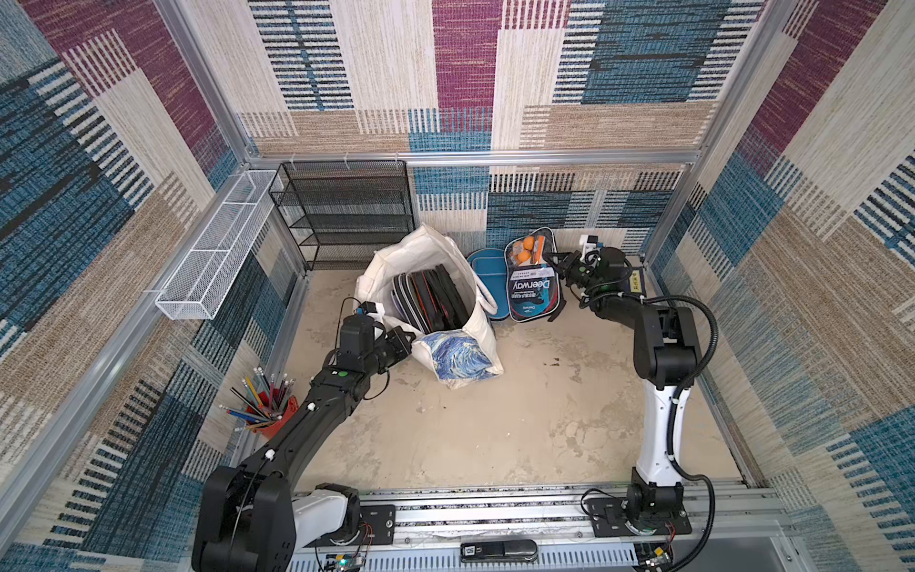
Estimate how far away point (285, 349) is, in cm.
105.2
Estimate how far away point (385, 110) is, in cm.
86.9
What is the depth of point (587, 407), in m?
0.92
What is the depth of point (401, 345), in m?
0.75
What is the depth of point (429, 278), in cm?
96.3
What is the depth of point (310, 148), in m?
0.94
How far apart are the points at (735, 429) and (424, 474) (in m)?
0.77
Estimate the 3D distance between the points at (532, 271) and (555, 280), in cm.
7.9
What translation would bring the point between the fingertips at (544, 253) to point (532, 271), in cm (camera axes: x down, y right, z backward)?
5.0, -3.3, -0.3
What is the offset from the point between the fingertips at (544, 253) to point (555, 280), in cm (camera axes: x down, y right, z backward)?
7.8, 1.8, 5.0
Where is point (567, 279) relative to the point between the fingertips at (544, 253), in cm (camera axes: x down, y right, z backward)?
7.5, 5.1, 5.2
